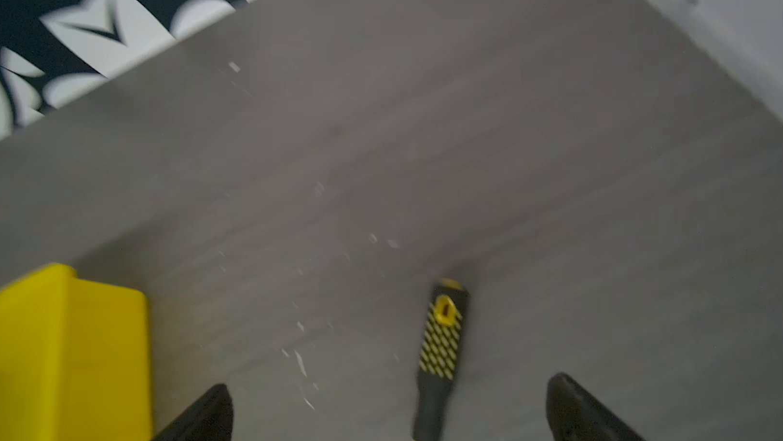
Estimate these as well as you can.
how far to the yellow bin at (x=48, y=363) from the fingertips
In mm, please.
258 mm

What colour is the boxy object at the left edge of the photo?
Bright yellow

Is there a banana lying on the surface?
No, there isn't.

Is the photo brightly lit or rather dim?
The photo is rather dim, with muted lighting across the surface.

